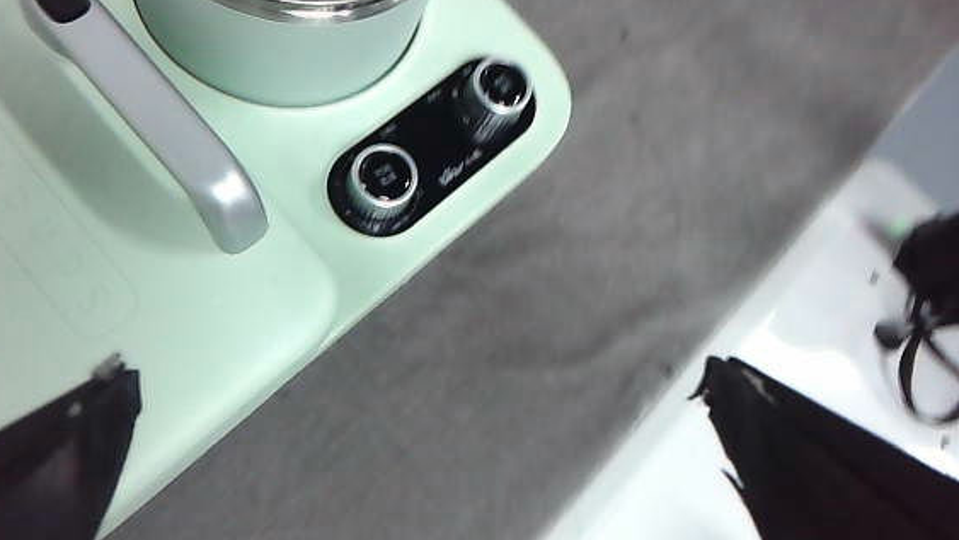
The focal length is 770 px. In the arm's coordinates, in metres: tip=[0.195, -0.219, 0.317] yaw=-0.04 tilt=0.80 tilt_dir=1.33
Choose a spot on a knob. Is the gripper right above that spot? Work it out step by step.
Knob: at (382, 183)
Where the gripper would land: (315, 499)
Error right in the picture ~ 0.020 m
Error up in the picture ~ 0.137 m
Picture right, in the arm's axes = (cos(yaw), sin(yaw)) = (cos(-0.04), sin(-0.04)) = (0.999, -0.040)
Picture up, in the arm's axes = (-sin(yaw), cos(yaw)) = (0.040, 0.999)
Move = error right * picture right + error up * picture up = 0.020 * (0.999, -0.040) + 0.137 * (0.040, 0.999) = (0.025, 0.136) m
New position = tip + move = (0.195, -0.219) + (0.025, 0.136) = (0.220, -0.083) m
Distance to move = sqrt(0.025**2 + 0.136**2) = 0.138 m
Lined up (within 0.02 m)? 0.138 >= 0.02, so no
